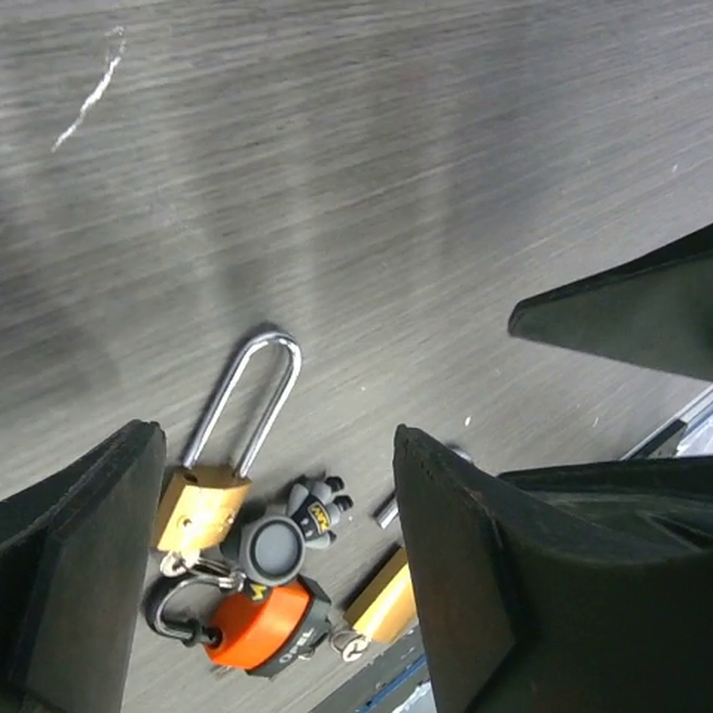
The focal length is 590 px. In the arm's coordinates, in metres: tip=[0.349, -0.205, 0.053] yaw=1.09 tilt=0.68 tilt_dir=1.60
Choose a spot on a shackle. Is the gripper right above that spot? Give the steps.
Shackle: pixel (269, 334)
Where the gripper would land: (201, 363)
Offset right in the picture ≈ 0.023 m
Offset up in the picture ≈ 0.003 m
Picture right, in the arm's axes = (cos(yaw), sin(yaw)) = (cos(1.09), sin(1.09)) = (0.462, 0.887)
Picture up, in the arm's axes = (-sin(yaw), cos(yaw)) = (-0.887, 0.462)
Move = offset right × picture right + offset up × picture up = 0.023 × (0.462, 0.887) + 0.003 × (-0.887, 0.462) = (0.008, 0.022) m
Goal = tip + move = (0.349, -0.205) + (0.008, 0.022) = (0.357, -0.183) m
Distance to move = √(0.008² + 0.022²) = 0.023 m
Lined up (within 0.02 m)? 0.023 ≥ 0.02, so no
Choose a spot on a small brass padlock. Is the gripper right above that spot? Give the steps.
Small brass padlock: pixel (201, 504)
Where the gripper would land: (201, 363)
Offset right in the picture ≈ -0.009 m
Offset up in the picture ≈ -0.046 m
Picture right, in the arm's axes = (cos(yaw), sin(yaw)) = (cos(1.09), sin(1.09)) = (0.462, 0.887)
Picture up, in the arm's axes = (-sin(yaw), cos(yaw)) = (-0.887, 0.462)
Move = offset right × picture right + offset up × picture up = -0.009 × (0.462, 0.887) + (-0.046) × (-0.887, 0.462) = (0.037, -0.029) m
Goal = tip + move = (0.349, -0.205) + (0.037, -0.029) = (0.386, -0.234) m
Distance to move = √(0.037² + (-0.029)²) = 0.047 m
Lined up (within 0.02 m)? 0.047 ≥ 0.02, so no
